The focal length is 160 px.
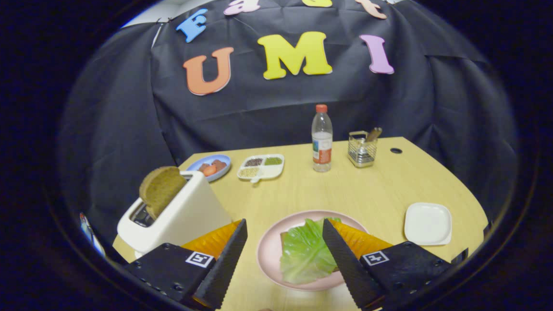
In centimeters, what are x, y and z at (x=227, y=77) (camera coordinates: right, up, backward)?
(-27.3, 47.3, -70.1)

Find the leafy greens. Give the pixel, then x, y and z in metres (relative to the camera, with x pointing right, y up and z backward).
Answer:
(307, 252), at (0.049, -0.194, -0.213)

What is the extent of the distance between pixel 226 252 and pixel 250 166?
50.9 centimetres

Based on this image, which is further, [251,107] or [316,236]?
[251,107]

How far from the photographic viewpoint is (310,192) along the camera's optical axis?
1.358 feet

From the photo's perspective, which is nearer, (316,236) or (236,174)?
(316,236)

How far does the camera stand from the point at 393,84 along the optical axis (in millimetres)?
598

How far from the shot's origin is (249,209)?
0.39 meters

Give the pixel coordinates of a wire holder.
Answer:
[362,150]

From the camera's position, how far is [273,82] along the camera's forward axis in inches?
27.99

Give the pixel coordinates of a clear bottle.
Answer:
[322,139]

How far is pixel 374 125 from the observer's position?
0.74 metres

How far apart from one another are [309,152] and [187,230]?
569 mm

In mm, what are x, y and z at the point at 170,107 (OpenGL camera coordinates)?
(-674, 339, -749)

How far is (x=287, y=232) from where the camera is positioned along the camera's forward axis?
270 mm

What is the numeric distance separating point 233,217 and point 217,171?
260 millimetres

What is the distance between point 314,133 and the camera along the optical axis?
0.45m

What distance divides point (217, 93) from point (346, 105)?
0.70m

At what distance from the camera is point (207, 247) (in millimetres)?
82
